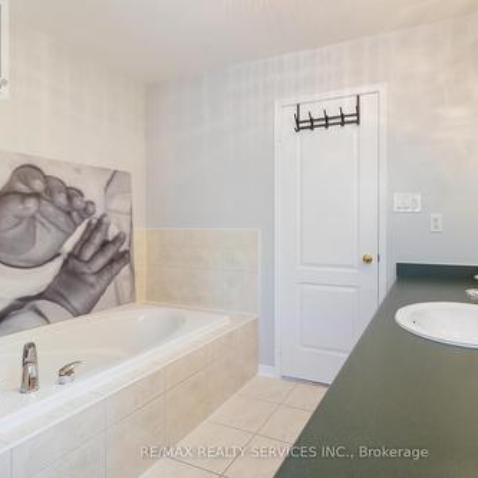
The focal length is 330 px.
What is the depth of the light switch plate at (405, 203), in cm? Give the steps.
Edges: (392, 202), (421, 202)
True size: about 18.8 cm
Apparent size = 421 - 392 = 29 px
Depth = focal length * true size / apparent size = 330 * 18.8 / 29 = 213.9 cm
